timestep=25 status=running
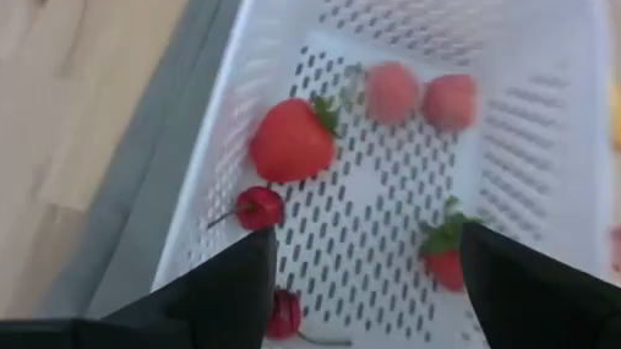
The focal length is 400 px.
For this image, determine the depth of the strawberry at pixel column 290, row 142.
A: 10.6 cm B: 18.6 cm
B

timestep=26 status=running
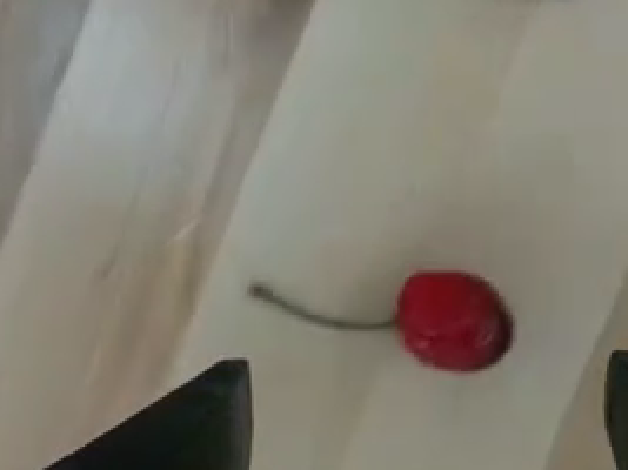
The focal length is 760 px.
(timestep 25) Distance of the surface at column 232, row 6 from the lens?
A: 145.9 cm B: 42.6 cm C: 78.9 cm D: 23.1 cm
D

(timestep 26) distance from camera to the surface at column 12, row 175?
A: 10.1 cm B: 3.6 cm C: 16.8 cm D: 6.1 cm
C

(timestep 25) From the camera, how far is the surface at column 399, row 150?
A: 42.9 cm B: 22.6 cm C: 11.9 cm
B

